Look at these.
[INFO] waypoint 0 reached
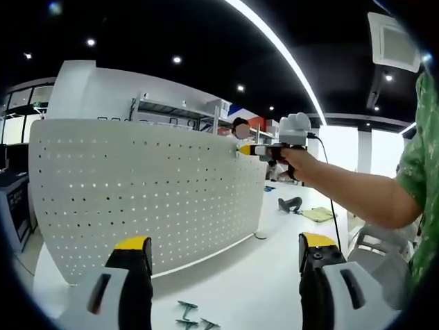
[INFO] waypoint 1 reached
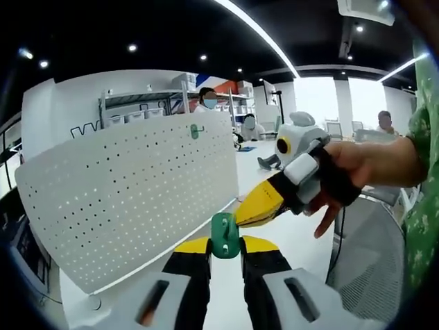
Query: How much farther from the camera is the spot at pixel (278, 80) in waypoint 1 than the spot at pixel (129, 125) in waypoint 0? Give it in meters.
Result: 4.534 m.
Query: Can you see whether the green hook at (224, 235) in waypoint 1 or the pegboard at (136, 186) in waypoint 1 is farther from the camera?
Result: The pegboard.
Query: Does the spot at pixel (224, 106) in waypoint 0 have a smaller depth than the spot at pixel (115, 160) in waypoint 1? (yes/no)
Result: No.
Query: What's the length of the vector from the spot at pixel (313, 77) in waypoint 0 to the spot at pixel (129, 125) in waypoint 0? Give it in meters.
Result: About 3.547 m.
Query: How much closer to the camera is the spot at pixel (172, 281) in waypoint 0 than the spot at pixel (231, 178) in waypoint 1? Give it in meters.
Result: 0.320 m.
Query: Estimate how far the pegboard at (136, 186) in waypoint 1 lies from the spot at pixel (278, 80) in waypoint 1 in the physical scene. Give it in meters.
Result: About 6.144 m.
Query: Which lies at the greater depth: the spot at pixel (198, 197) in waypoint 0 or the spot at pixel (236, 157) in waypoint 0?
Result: The spot at pixel (236, 157) in waypoint 0.
